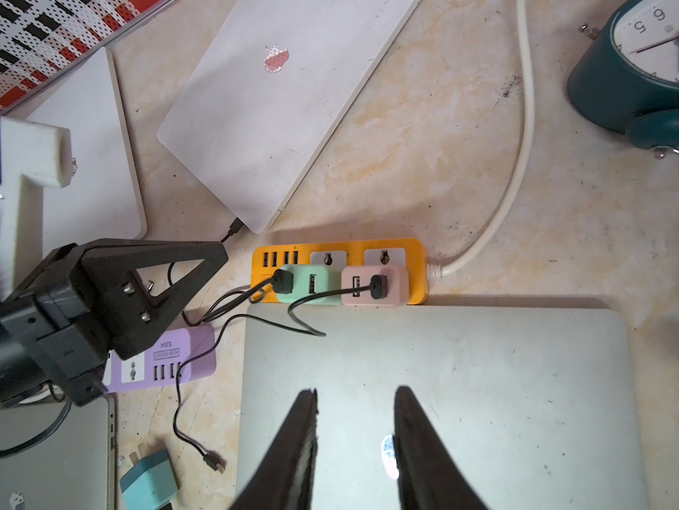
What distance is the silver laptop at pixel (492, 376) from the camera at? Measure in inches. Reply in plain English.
From where the picture was taken, the silver laptop at pixel (492, 376) is about 8.1 in away.

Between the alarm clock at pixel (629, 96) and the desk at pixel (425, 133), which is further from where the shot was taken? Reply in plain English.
Of the desk at pixel (425, 133) and the alarm clock at pixel (629, 96), the camera is farther from the desk.

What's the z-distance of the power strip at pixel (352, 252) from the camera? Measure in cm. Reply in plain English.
The power strip at pixel (352, 252) lies at roughly 24.0 cm from the camera.

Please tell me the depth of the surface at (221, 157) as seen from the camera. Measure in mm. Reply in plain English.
In camera coordinates, the surface at (221, 157) has a depth of 329 mm.

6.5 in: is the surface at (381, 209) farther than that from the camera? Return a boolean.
True

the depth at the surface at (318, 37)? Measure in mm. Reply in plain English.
The camera sees the surface at (318, 37) at a depth of 302 mm.

